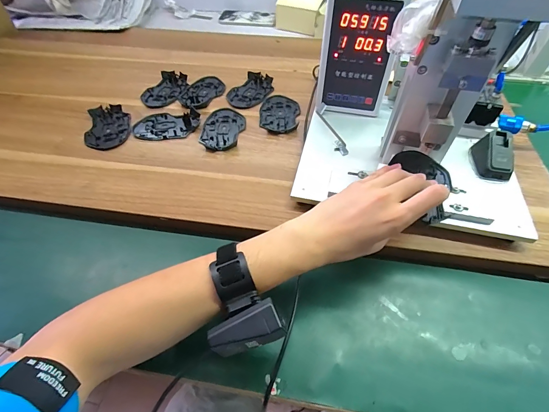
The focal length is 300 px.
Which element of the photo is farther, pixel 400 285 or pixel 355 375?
pixel 400 285

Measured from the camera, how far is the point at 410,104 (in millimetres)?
341

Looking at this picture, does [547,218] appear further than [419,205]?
Yes

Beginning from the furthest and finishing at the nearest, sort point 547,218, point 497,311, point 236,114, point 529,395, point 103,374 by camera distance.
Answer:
point 236,114
point 547,218
point 497,311
point 529,395
point 103,374

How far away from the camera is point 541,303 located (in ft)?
1.156

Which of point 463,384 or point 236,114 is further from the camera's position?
point 236,114

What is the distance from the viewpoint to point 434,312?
35.1 centimetres

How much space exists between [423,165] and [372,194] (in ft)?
0.402

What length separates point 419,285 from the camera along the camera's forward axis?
37.1 cm

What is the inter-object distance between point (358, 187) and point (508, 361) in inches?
9.90

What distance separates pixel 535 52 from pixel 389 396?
0.775m

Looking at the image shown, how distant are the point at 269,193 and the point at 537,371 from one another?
1.208ft

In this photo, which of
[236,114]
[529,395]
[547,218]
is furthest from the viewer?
[236,114]

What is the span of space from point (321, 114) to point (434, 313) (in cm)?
34.4

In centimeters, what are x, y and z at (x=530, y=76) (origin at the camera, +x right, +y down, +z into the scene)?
(57.3, -29.1, 66.6)

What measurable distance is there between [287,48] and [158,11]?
1.498 feet

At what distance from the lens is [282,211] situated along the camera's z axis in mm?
419

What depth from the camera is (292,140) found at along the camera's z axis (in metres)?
0.513

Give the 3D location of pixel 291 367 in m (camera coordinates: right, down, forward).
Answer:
(0.019, 0.176, 0.322)

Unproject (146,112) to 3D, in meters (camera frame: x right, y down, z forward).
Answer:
(-0.248, -0.182, 0.578)

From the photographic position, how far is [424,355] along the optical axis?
32.5 centimetres

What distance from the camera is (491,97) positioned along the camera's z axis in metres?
0.433

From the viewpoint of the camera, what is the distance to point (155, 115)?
557 mm
